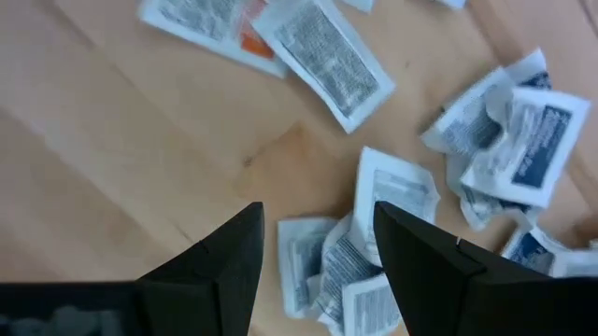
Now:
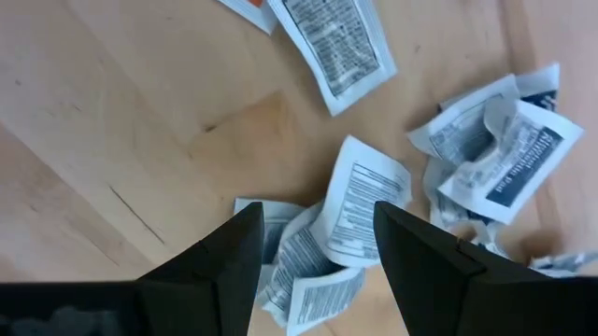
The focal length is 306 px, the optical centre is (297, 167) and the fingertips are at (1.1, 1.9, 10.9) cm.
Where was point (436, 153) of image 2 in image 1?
[450, 149]
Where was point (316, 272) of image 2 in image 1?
[361, 278]
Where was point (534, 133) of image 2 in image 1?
[539, 113]
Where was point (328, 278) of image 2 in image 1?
[373, 282]
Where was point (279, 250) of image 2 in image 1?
[323, 261]
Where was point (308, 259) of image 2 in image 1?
[352, 266]
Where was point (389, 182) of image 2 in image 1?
[414, 185]
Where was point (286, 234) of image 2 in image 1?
[327, 245]
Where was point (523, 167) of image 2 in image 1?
[539, 147]
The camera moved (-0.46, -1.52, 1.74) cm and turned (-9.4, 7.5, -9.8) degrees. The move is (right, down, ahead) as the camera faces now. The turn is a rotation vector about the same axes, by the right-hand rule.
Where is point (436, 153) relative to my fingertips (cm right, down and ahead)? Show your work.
Same point in image 1: (450, 149)
Lens distortion: small
With the camera's turn undone = (450, 149) rotated by (9.4, -7.5, 9.8) degrees = (410, 123)
Shift in y = 123 - 153 = -30 px
Pixels from centre = 123 - 167 = -44 px
Depth = (focal length * move down - pixels from centre * move ahead) / shift = (306 * (-1.52) - (-44) * 1.74) / (-30) = (-465.12 - (-76.56)) / (-30) = -388.56 / (-30) = 13.0 cm
Right of the camera = (x - centre x) * depth / focal length = (436 - 297) * 13.0 / 306 = 5.9 cm
Down from the camera = (y - centre y) * depth / focal length = (153 - 167) * 13.0 / 306 = -0.6 cm
From the fingertips = (right, down, depth) - fingertips = (5.9, -0.6, 13.0) - (1.1, 1.9, 10.9) = (4.8, -2.5, 2.1) cm
Between the fingers? no
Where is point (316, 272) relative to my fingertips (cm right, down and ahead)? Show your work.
Same point in image 1: (361, 278)
Lens distortion: small
With the camera's turn undone = (361, 278) rotated by (9.4, -7.5, 9.8) degrees = (304, 228)
Shift in y = 228 - 272 = -44 px
Pixels from centre = 228 - 167 = 61 px
Depth = (focal length * move down - pixels from centre * move ahead) / shift = (306 * (-1.52) - 61 * 1.74) / (-44) = (-465.12 - 106.14) / (-44) = -571.26 / (-44) = 13.0 cm
Right of the camera = (x - centre x) * depth / focal length = (316 - 297) * 13.0 / 306 = 0.8 cm
Down from the camera = (y - centre y) * depth / focal length = (272 - 167) * 13.0 / 306 = 4.5 cm
From the fingertips = (right, down, depth) - fingertips = (0.8, 4.5, 13.0) - (1.1, 1.9, 10.9) = (-0.3, 2.6, 2.1) cm
Between the fingers? no
